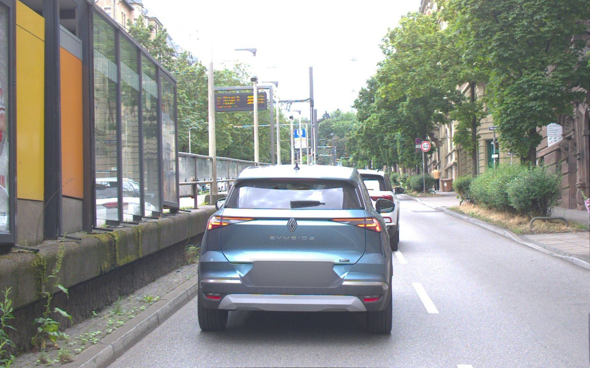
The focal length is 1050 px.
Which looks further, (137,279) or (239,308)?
(137,279)

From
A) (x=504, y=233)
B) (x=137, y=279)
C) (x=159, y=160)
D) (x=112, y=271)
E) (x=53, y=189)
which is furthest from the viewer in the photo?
(x=504, y=233)

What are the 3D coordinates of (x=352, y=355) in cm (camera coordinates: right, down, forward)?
(49, 144, 868)

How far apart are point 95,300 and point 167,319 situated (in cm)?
88

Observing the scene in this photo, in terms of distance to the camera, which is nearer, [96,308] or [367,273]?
[367,273]

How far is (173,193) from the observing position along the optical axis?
14.0 metres

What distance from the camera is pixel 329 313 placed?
8517 millimetres

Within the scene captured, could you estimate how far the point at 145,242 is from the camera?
1132 centimetres

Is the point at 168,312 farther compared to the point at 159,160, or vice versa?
the point at 159,160

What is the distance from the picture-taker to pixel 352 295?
8575 millimetres

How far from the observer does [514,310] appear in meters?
11.7

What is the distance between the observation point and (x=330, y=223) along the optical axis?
8.54 metres

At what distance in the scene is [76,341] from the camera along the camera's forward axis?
8223mm

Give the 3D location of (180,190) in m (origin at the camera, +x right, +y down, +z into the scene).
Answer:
(-1.58, 0.15, 14.77)

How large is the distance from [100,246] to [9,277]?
2.47 m

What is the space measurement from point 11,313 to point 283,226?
245cm

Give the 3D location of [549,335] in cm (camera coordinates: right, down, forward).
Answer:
(239, 144, 982)

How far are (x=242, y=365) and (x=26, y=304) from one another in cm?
180

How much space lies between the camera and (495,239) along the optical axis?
2387 cm

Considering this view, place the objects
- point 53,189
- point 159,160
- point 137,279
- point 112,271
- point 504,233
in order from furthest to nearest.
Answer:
1. point 504,233
2. point 159,160
3. point 137,279
4. point 112,271
5. point 53,189

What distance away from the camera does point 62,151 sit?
925 centimetres

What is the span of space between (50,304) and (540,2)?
19044mm

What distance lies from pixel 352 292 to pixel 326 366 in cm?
68
